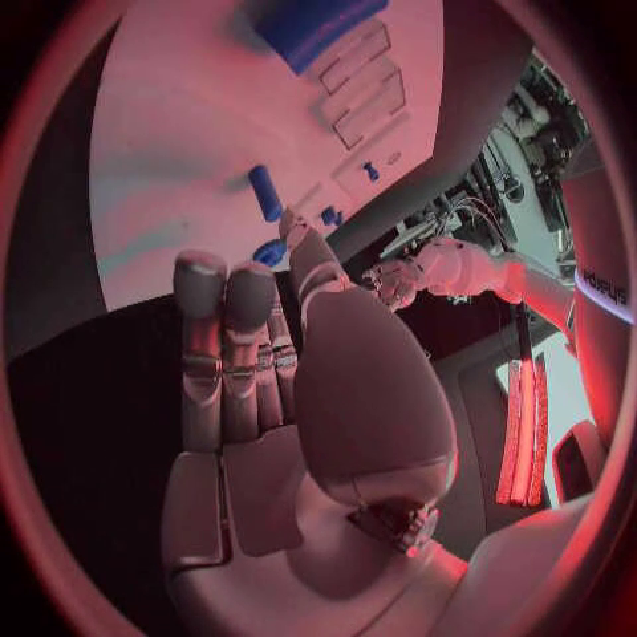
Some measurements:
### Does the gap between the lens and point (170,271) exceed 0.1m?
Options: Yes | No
Yes

